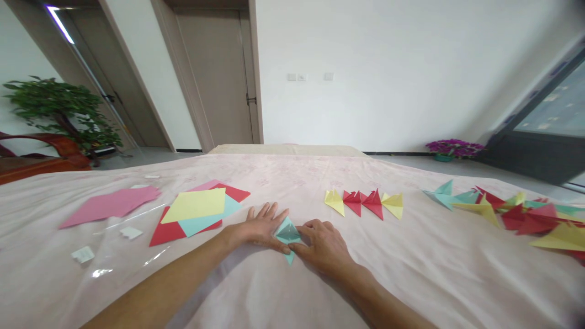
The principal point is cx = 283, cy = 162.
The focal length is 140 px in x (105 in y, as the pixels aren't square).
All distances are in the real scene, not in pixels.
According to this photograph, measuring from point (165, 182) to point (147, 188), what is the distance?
59 mm

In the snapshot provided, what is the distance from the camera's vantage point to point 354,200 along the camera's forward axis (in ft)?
1.463

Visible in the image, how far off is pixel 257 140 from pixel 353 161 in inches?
68.80

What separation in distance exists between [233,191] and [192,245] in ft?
0.742

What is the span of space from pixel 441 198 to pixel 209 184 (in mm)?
815

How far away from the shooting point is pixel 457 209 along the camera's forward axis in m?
0.449

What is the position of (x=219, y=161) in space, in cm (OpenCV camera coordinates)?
(-34.1, -1.0, 76.4)

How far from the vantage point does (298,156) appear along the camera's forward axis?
85.0 centimetres

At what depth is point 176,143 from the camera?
2.040m

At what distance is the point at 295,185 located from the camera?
1.795 feet

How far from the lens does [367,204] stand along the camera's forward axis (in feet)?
1.482

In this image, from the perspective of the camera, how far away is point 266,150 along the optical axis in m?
0.944

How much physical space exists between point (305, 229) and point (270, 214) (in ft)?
0.368

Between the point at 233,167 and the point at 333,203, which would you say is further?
the point at 233,167

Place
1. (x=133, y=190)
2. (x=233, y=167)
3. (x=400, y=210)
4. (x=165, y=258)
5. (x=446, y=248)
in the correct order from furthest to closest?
(x=233, y=167) > (x=133, y=190) > (x=400, y=210) > (x=446, y=248) > (x=165, y=258)

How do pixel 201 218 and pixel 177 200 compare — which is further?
pixel 177 200

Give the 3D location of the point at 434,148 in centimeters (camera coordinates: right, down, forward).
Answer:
(210.3, -26.1, 197.5)

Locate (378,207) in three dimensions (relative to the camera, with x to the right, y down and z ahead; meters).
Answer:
(0.294, 0.184, 0.438)

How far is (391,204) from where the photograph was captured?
44.7 centimetres

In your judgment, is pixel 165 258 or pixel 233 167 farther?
pixel 233 167

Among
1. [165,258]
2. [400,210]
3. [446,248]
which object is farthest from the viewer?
[400,210]

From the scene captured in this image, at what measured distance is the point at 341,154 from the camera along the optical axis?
884mm

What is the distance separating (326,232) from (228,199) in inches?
12.41
